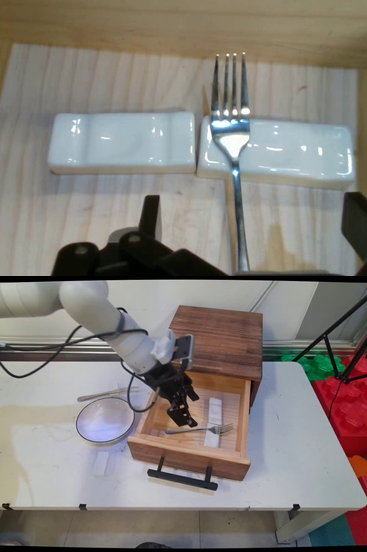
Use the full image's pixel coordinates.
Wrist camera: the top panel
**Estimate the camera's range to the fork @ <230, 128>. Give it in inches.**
About 11.2in from the camera.

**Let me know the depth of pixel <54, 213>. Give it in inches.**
Maybe 11.7in.

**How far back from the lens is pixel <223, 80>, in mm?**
Roughly 297mm from the viewpoint.

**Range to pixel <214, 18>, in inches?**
The depth is 10.7in.

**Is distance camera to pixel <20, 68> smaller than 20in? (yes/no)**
Yes.

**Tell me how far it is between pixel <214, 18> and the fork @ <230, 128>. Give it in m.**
Estimated: 0.075m.

